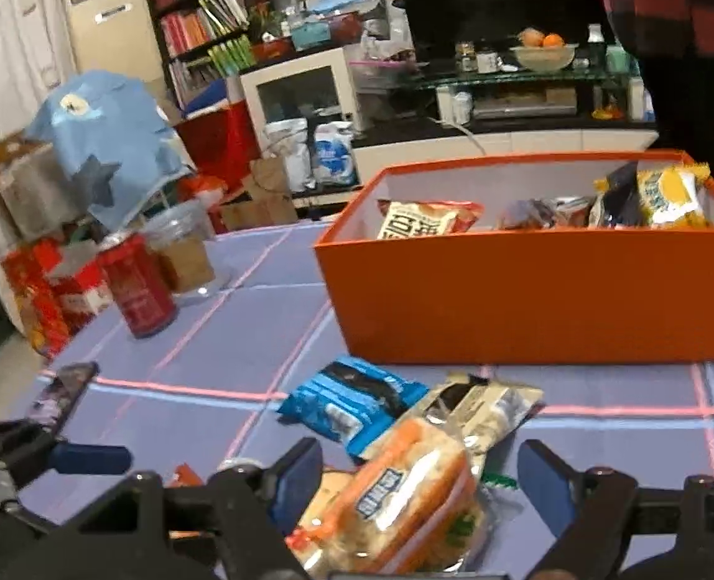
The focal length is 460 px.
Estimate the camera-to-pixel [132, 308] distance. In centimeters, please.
48.3
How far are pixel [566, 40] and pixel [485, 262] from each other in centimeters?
164.8
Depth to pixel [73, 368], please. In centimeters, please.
46.8
